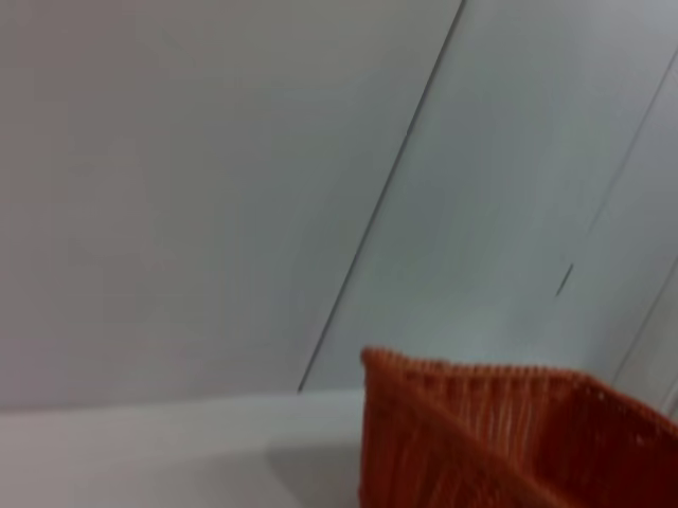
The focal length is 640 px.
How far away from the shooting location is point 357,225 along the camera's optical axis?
46.2 cm

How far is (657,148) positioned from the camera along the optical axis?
0.767 metres

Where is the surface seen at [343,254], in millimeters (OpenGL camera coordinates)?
(9, 2, -464)

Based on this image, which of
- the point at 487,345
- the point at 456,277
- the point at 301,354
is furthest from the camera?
the point at 487,345

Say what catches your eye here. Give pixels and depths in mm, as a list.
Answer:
- orange basket (509, 438): 478 mm

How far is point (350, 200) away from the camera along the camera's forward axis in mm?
445

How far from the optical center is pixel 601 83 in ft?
2.015

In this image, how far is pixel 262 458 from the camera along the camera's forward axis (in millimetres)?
391

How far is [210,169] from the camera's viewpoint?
0.358m

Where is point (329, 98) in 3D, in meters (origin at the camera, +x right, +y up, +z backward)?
(-0.001, 0.097, -0.396)

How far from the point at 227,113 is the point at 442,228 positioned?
0.243 meters

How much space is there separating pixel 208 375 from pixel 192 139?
0.526 feet

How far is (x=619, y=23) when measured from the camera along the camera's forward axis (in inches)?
23.25

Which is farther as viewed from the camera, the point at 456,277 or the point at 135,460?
the point at 456,277

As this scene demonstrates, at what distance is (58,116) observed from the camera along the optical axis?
29.3 centimetres

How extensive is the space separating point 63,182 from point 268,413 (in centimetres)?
21.8

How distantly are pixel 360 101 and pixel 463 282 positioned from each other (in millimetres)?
242

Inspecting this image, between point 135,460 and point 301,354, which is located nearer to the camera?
point 135,460
